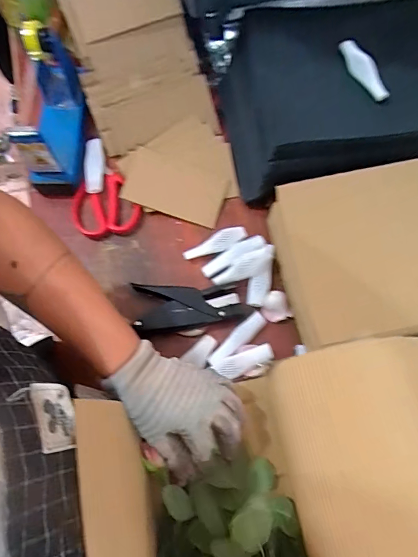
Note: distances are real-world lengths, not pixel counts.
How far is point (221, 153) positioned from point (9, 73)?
1.397 metres

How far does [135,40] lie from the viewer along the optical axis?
0.570 metres

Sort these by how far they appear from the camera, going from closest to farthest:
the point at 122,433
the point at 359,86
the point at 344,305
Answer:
1. the point at 122,433
2. the point at 344,305
3. the point at 359,86

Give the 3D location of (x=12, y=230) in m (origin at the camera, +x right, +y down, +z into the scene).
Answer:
(-0.172, -0.036, 0.341)

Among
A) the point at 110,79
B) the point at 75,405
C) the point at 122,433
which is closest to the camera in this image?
the point at 75,405

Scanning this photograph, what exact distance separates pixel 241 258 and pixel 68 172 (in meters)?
0.276

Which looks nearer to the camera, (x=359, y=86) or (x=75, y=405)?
(x=75, y=405)

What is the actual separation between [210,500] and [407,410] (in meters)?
0.204

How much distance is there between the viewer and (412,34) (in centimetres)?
53.4

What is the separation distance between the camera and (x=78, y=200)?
577mm

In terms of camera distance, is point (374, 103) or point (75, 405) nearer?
point (75, 405)

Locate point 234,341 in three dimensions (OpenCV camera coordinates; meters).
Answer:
(0.032, 0.090, 0.488)

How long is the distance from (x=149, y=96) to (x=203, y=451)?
48.0 cm

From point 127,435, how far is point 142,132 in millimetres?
426

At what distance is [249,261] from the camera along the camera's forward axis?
1.686ft

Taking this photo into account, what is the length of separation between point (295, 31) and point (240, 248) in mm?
305

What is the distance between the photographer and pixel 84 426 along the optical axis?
10.09 inches

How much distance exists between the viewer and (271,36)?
0.567 meters

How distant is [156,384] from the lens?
1.128ft

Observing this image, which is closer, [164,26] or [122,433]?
[122,433]

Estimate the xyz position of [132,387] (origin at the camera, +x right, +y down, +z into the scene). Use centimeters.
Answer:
(-7.1, 10.5, 34.1)

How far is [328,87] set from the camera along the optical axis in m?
0.538

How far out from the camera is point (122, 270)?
1.758 ft
